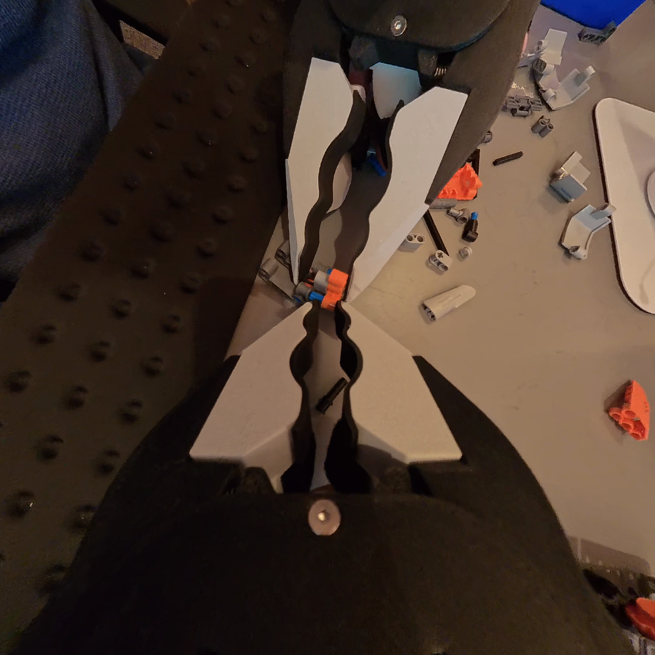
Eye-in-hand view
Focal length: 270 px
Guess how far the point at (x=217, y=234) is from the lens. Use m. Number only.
0.150

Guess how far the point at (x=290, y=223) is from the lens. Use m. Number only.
0.150

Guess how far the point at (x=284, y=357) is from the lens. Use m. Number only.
0.092

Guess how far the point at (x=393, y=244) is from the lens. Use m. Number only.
0.136

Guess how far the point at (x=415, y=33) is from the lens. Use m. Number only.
0.104

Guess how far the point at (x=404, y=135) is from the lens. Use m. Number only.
0.118

